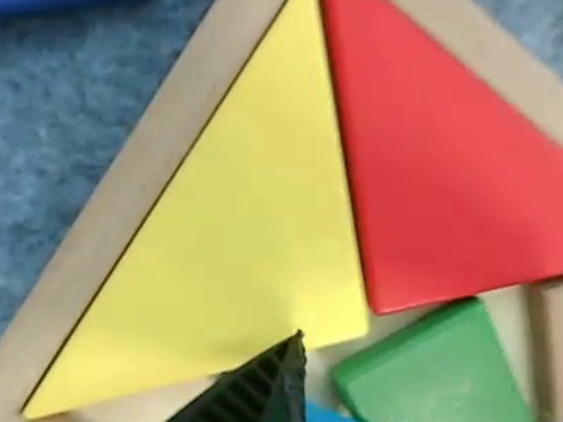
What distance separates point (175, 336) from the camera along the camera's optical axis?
12.5 cm

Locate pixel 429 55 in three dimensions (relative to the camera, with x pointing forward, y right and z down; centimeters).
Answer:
(12.1, 2.8, -2.9)

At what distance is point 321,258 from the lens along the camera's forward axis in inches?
4.93

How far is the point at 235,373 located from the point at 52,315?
3.7 cm

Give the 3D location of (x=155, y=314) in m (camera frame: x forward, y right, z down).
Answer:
(0.123, -0.024, 0.020)

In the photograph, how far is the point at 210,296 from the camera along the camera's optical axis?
12.4 centimetres

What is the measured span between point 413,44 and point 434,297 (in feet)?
0.17

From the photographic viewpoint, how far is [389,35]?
11.9 cm

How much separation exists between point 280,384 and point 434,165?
52 millimetres

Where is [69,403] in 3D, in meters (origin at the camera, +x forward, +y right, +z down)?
(0.124, -0.041, 0.037)

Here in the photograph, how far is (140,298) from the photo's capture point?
0.403 feet

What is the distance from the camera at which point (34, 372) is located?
0.12 m

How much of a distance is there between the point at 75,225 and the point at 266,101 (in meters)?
0.04

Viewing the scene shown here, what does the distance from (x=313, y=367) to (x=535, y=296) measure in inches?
2.04

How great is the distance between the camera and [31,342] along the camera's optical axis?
4.82 inches

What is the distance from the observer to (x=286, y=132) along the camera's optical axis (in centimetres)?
12.0

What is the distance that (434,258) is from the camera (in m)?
0.13

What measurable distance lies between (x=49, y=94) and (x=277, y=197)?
46 mm
